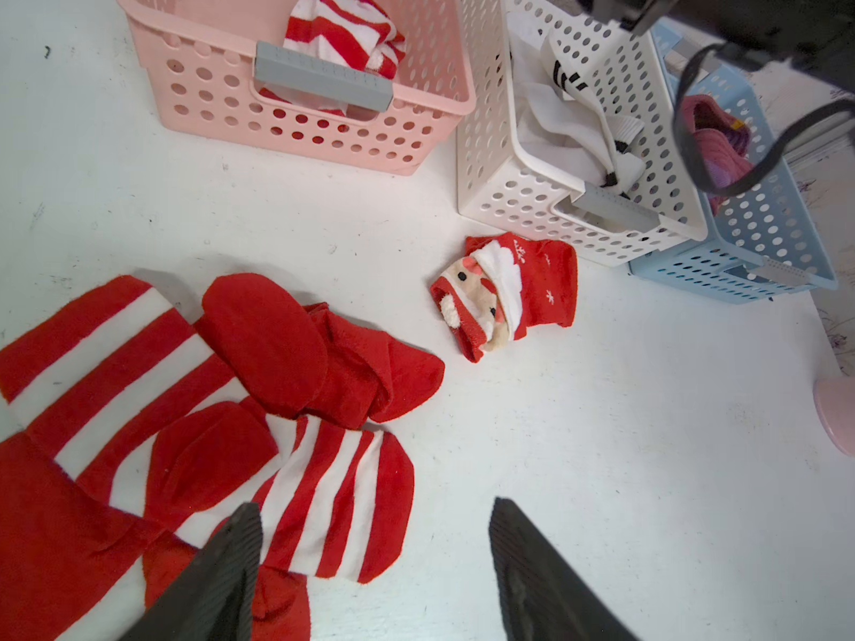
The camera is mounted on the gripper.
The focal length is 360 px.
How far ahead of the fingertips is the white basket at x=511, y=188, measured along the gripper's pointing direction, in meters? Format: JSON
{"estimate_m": 0.230}
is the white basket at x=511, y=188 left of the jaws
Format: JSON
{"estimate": false}
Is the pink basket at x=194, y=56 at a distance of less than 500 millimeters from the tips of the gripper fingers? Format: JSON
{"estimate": true}
